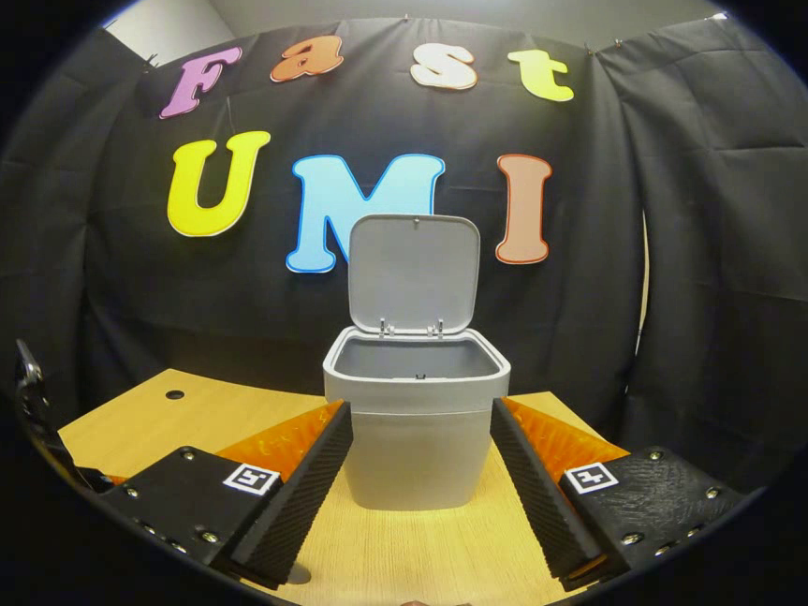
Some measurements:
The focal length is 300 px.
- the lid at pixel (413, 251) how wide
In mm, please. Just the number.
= 190
